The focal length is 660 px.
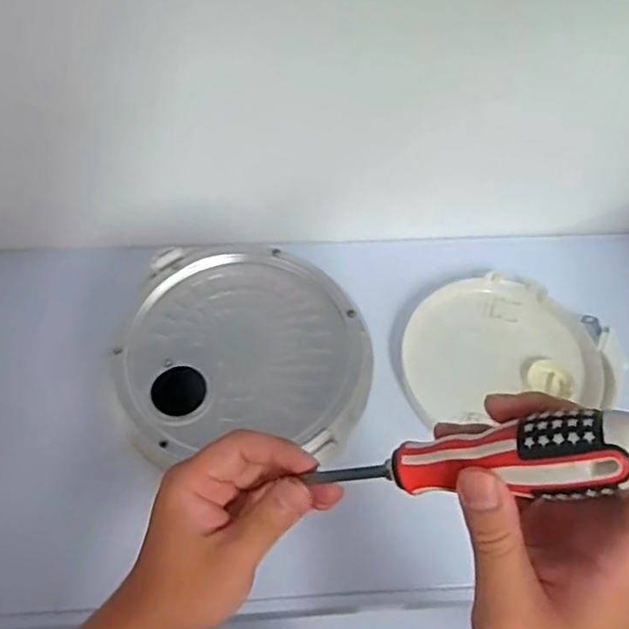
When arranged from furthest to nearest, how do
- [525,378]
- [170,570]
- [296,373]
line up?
1. [525,378]
2. [296,373]
3. [170,570]

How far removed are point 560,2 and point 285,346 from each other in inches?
20.06

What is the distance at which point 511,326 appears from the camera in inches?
29.21

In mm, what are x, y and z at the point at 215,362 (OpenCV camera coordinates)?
(-76, 37, 506)

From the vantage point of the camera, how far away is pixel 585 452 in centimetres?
26.5

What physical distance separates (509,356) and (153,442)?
0.416m

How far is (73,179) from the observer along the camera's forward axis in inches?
32.21

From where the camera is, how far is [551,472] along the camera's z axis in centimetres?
27.2

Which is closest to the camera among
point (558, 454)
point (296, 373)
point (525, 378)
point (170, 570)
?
point (558, 454)

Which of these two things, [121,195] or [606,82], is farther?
[121,195]

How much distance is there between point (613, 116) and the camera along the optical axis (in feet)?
2.426

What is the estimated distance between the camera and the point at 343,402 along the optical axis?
47.8cm

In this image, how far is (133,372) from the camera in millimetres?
492

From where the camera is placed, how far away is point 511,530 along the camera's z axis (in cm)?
28.2

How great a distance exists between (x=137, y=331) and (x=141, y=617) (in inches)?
8.61

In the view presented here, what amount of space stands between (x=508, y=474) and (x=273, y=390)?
236mm

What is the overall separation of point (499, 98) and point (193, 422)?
1.829 feet

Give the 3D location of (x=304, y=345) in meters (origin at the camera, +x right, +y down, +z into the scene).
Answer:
(-0.008, 0.023, 0.508)

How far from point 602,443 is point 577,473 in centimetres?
1.5

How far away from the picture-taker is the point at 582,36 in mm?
711

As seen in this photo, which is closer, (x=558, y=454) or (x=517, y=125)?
(x=558, y=454)

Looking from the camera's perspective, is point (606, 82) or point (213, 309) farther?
point (606, 82)

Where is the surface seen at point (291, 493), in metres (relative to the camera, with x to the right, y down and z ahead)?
(-0.012, 0.096, 0.357)
